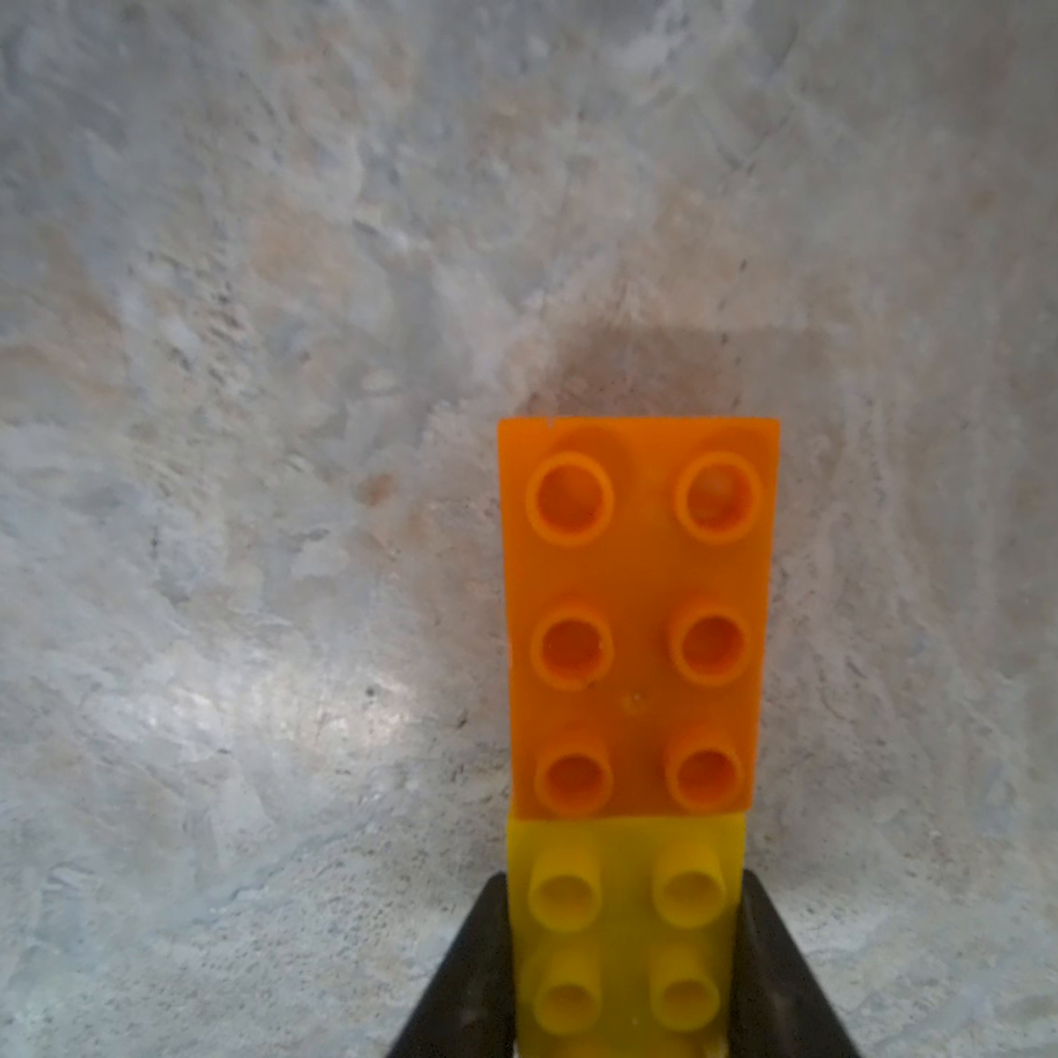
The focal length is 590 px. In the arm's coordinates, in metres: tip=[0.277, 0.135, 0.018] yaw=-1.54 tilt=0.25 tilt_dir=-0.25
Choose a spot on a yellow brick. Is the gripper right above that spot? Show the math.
Yellow brick: at (625, 847)
Spot straight below the gripper: (618, 895)
Offset right in the picture ~ 0.000 m
Offset up in the picture ~ 0.018 m
Picture right, in the arm's axes = (cos(yaw), sin(yaw)) = (cos(-1.54), sin(-1.54)) = (0.031, -1.000)
Picture up, in the arm's axes = (-sin(yaw), cos(yaw)) = (1.000, 0.031)
Move = offset right * picture right + offset up * picture up = 0.000 * (0.031, -1.000) + 0.018 * (1.000, 0.031) = (0.018, 0.001) m
Target = tip + move = (0.277, 0.135) + (0.018, 0.001) = (0.295, 0.136) m
Distance to move = sqrt(0.018**2 + 0.001**2) = 0.018 m
Lined up (within 0.02 m)? 0.018 < 0.02, so yes
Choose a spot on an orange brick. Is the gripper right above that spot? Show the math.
Orange brick: at (638, 605)
Spot straight below the gripper: (618, 895)
Offset right in the picture ~ 0.001 m
Offset up in the picture ~ 0.050 m
Picture right, in the arm's axes = (cos(yaw), sin(yaw)) = (cos(-1.54), sin(-1.54)) = (0.031, -1.000)
Picture up, in the arm's axes = (-sin(yaw), cos(yaw)) = (1.000, 0.031)
Move = offset right * picture right + offset up * picture up = 0.001 * (0.031, -1.000) + 0.050 * (1.000, 0.031) = (0.050, 0.001) m
Target = tip + move = (0.277, 0.135) + (0.050, 0.001) = (0.327, 0.136) m
Distance to move = sqrt(0.050**2 + 0.001**2) = 0.050 m
Lined up (within 0.02 m)? 0.050 >= 0.02, so no
